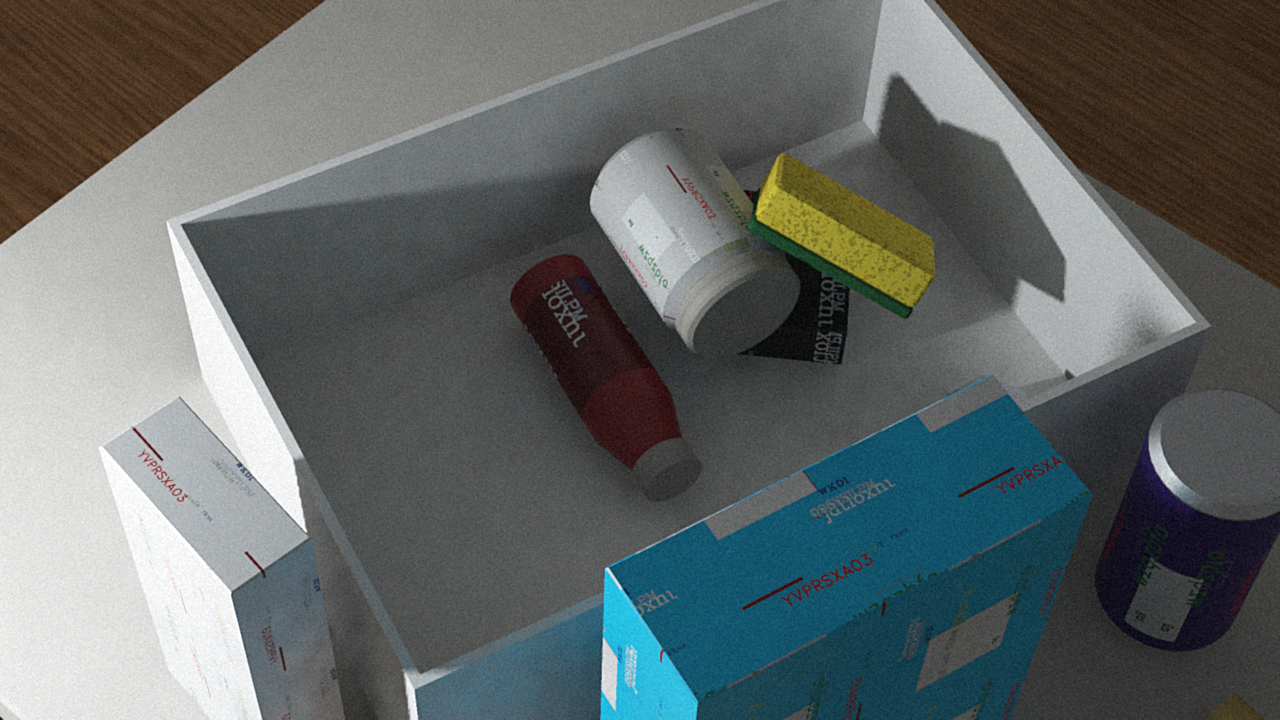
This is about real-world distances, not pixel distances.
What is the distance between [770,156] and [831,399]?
0.158m

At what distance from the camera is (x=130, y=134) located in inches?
92.12

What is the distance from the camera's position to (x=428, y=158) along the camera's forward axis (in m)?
1.009

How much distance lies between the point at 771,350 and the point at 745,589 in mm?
340

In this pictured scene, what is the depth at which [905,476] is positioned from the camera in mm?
763

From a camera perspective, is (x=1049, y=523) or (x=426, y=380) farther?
(x=426, y=380)

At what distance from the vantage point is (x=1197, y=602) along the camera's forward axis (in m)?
0.941

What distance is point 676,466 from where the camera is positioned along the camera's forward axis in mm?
992

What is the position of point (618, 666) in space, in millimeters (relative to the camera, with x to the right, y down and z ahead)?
(-8, 110, 777)

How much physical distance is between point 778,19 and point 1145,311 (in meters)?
0.232

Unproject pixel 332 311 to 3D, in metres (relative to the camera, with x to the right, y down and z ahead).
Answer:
(-0.150, -0.024, 1.060)

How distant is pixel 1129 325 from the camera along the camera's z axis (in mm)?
994

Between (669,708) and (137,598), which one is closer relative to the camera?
(669,708)

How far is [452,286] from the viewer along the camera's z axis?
109.0 centimetres

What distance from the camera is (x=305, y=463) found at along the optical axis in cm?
88.7

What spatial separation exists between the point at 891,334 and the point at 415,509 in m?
0.254

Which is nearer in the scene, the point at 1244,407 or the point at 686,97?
the point at 1244,407
